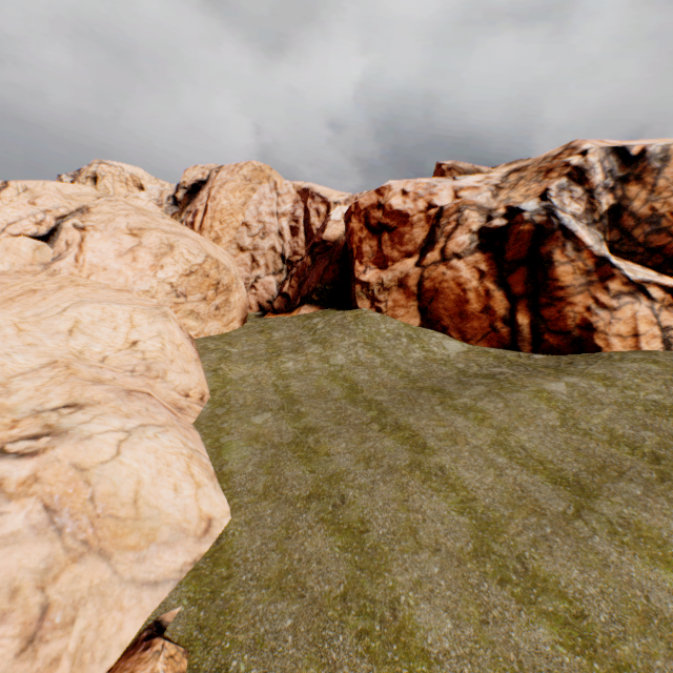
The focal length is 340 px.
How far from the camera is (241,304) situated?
29844 mm

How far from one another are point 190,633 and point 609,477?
11015 mm

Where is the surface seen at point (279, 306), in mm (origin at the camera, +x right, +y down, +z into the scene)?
(-6828, -3571, 40094)

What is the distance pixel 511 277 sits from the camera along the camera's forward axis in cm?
2116

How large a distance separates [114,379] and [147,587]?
7.36 m

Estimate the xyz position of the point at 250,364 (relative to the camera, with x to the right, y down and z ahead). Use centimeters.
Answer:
(-504, 164, 1978)

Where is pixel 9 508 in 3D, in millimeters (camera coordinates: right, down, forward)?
(-6216, 3273, 6406)

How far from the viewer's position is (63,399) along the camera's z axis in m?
9.21

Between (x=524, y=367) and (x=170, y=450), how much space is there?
54.3ft

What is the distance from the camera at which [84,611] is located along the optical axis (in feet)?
19.4

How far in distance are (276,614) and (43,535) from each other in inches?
182

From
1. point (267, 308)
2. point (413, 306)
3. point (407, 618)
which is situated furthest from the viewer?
point (267, 308)

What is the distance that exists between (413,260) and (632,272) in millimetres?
12693

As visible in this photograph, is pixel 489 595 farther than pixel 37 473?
No

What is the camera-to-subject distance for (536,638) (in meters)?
5.90

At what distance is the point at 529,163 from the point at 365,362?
19.9m

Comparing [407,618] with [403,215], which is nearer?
[407,618]

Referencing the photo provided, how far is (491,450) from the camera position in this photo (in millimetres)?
10953

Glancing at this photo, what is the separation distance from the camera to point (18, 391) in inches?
364

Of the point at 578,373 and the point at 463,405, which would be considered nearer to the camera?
the point at 463,405

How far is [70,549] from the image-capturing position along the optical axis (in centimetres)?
645

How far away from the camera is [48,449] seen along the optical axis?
762 centimetres

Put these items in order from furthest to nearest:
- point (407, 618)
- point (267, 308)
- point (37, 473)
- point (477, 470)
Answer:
point (267, 308) → point (477, 470) → point (37, 473) → point (407, 618)
